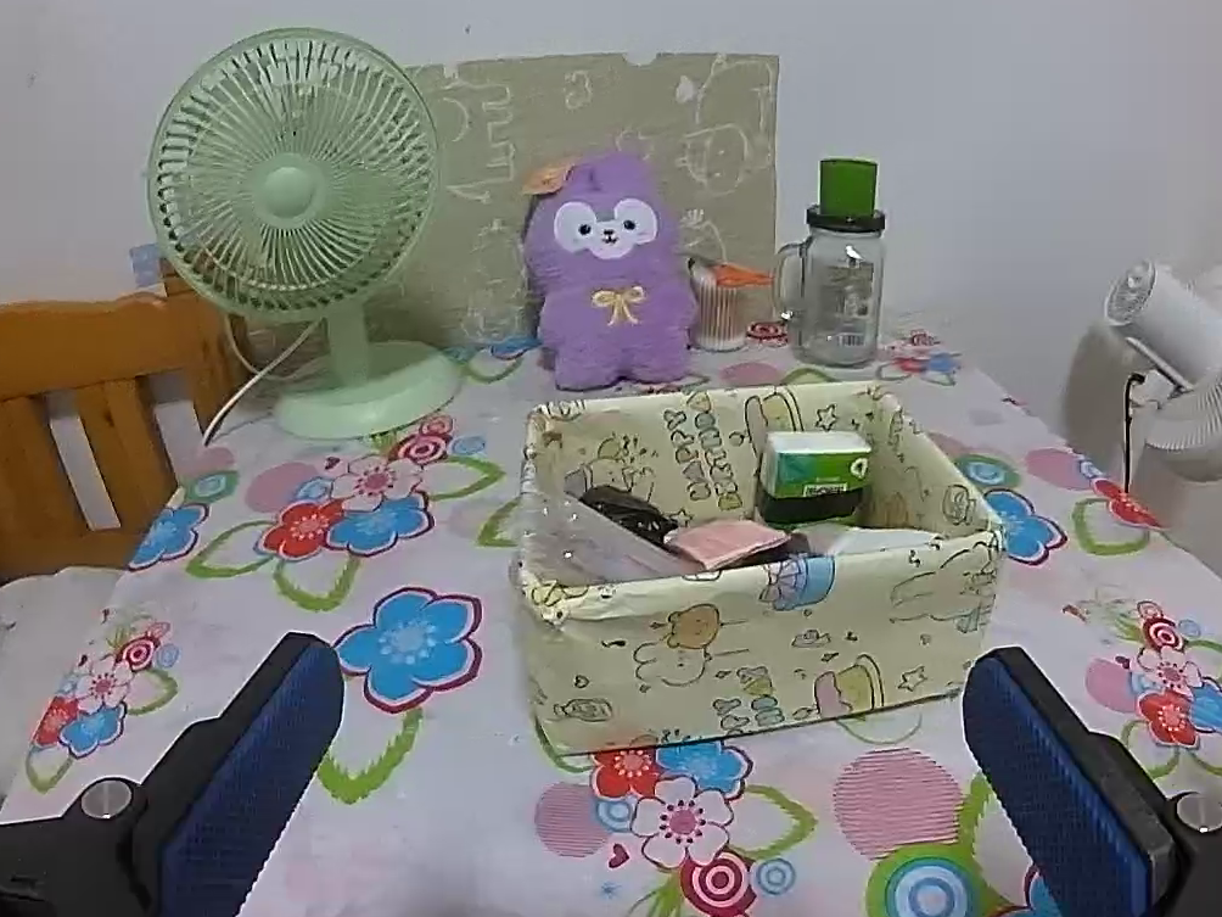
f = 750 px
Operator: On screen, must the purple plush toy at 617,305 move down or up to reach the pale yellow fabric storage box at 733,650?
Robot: down
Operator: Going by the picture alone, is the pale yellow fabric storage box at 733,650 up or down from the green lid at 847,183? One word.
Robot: down
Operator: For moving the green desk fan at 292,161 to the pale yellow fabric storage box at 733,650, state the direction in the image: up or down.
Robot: down
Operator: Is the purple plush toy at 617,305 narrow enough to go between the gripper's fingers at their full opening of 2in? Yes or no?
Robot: no
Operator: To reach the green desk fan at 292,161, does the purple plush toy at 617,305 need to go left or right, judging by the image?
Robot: left
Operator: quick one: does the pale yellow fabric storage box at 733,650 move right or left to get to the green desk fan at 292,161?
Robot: left
